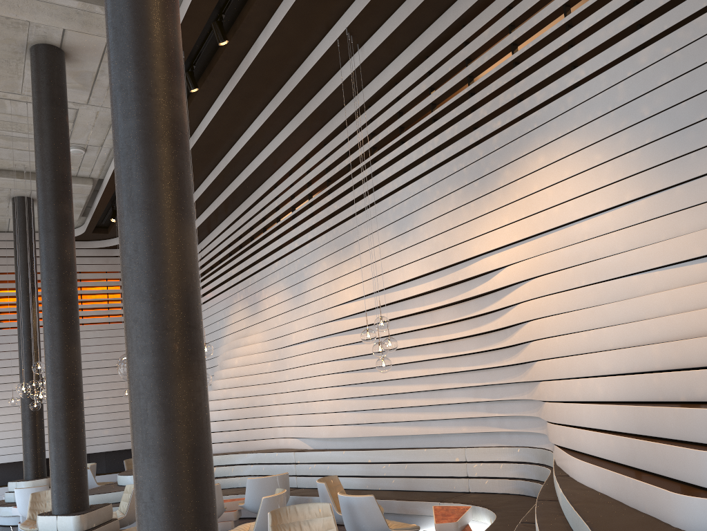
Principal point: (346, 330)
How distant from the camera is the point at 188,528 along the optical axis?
9.09 feet

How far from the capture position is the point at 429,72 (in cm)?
661

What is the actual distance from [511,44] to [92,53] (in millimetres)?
4925

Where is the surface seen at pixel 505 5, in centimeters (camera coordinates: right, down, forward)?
(146, -299, 560)

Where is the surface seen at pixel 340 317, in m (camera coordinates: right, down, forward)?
(-0.09, -0.19, 8.24)

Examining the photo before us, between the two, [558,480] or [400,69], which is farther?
[400,69]

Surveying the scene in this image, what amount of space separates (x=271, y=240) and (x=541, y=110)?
5.77m

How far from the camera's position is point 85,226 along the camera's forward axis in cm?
1381

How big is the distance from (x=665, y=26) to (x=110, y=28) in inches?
144

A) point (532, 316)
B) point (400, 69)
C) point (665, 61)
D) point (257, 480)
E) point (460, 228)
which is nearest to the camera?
point (665, 61)

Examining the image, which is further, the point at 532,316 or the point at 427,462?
the point at 427,462

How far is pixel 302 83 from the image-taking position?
7.65 m

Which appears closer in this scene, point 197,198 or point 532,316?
point 532,316

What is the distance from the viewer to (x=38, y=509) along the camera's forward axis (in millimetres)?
8358

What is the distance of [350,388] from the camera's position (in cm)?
830

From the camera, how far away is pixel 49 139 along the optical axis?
6.89 metres

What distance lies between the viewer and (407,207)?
6858 mm

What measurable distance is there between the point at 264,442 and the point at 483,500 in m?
4.36

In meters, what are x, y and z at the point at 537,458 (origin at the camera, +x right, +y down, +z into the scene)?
(2.03, 1.35, 6.47)

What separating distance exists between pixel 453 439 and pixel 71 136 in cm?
751

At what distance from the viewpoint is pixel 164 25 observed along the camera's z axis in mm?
3060

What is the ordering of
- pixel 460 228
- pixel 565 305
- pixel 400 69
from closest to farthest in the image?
1. pixel 565 305
2. pixel 460 228
3. pixel 400 69

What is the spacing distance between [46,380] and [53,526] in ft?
5.08
